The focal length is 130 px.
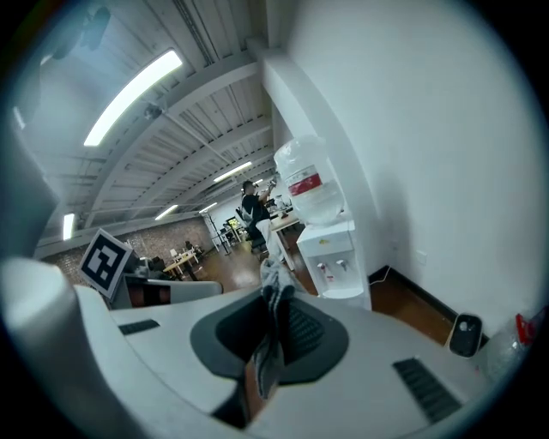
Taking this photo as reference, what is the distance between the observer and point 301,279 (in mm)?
1623

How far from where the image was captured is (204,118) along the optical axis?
1.769 m

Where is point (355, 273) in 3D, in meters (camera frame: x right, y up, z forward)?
(0.422, -0.286, 0.578)

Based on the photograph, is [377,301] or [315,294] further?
[315,294]

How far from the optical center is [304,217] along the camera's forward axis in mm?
667

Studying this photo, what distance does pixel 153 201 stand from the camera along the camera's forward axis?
10.167 ft

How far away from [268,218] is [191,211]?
362.5cm

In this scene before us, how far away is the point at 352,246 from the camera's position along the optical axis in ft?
1.713

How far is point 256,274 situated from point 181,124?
2648 mm

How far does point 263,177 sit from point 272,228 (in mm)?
3003

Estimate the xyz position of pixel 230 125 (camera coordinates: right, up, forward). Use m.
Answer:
(-0.908, 1.934, 2.273)

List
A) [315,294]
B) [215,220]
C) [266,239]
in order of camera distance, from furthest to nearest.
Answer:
[215,220] > [266,239] > [315,294]

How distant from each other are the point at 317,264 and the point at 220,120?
279.4 cm

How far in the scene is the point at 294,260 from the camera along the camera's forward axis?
219.2 cm

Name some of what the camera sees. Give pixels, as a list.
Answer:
- grey cloth (273, 282)

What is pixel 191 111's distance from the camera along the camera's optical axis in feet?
4.887

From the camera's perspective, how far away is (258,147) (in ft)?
11.857

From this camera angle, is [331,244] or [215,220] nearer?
[331,244]
